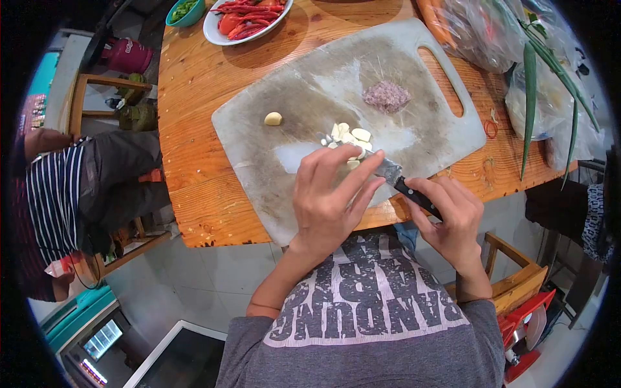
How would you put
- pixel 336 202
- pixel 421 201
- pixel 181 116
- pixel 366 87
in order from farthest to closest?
pixel 181 116, pixel 366 87, pixel 421 201, pixel 336 202

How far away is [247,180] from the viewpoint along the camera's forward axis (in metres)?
0.288

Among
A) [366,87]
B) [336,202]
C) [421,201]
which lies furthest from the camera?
[366,87]

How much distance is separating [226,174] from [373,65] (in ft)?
0.928

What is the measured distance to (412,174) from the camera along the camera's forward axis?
0.257 metres

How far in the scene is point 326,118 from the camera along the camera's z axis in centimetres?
25.9

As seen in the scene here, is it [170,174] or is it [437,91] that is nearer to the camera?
[437,91]

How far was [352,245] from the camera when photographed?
0.334m

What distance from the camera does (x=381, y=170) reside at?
230 mm

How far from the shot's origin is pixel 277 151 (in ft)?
0.901

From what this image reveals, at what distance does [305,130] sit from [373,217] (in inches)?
6.31

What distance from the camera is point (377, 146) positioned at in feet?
0.845

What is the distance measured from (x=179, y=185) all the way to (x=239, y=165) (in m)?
0.151

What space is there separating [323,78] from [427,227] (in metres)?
0.241

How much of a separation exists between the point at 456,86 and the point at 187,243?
1.867 ft

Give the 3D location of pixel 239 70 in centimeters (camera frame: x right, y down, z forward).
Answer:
(-12.5, -20.6, 26.4)

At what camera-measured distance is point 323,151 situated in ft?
0.606

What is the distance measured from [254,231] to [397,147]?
0.257 m

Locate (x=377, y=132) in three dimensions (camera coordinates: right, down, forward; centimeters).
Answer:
(8.7, -8.6, 25.5)

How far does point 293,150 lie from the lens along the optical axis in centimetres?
27.3

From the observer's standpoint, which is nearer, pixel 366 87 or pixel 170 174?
pixel 366 87

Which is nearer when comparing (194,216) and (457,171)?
(457,171)

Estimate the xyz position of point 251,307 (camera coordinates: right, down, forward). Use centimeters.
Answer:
(-11.6, 20.5, 30.6)
